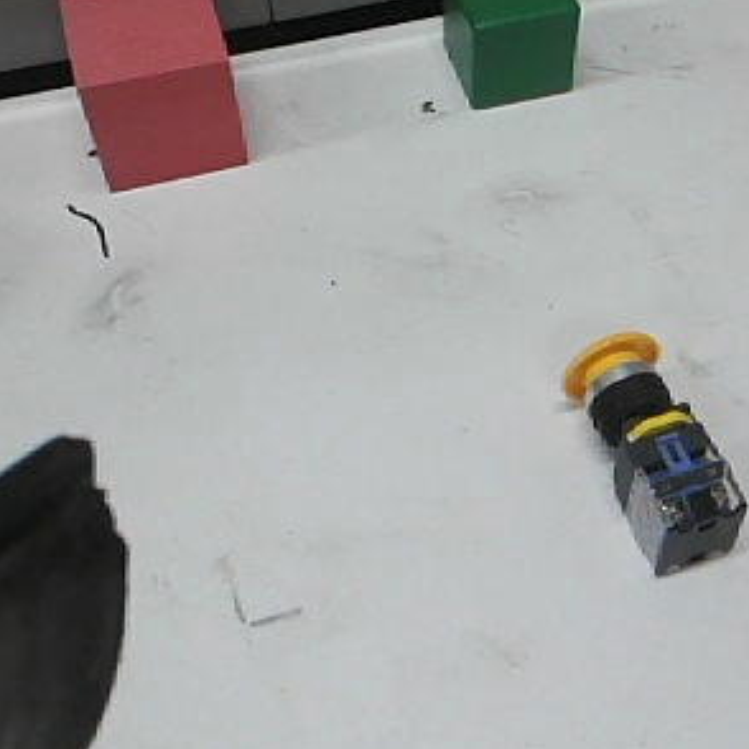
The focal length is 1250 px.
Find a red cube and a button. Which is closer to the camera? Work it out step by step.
Red cube: at (154, 75), depth ≈ 48.0 cm
Button: at (656, 449), depth ≈ 40.6 cm
Compare the depths: 40.6 < 48.0
Closer to the camera: button
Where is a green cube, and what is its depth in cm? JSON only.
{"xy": [508, 26], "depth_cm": 52.4}
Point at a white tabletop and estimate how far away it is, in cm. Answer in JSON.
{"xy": [385, 317], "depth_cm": 48.1}
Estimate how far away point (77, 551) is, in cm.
10.1
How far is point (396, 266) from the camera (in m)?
0.498
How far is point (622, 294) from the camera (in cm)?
49.2
